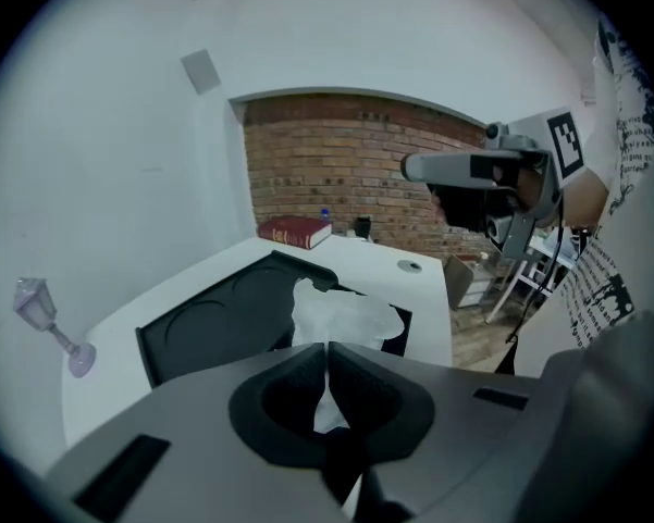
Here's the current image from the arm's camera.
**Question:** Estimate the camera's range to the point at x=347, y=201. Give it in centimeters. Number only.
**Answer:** 115.7

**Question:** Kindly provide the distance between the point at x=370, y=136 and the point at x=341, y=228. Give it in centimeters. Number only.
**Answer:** 69.5

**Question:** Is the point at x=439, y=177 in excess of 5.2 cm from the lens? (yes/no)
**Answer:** Yes

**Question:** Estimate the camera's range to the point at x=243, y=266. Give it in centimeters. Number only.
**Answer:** 43.0

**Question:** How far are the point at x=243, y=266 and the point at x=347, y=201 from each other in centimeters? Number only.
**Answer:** 93.8

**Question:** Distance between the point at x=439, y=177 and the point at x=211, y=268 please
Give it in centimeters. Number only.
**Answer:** 54.0

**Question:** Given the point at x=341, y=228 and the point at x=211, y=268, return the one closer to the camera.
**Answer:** point at x=211, y=268

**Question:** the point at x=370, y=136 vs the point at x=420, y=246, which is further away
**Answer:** point at x=420, y=246

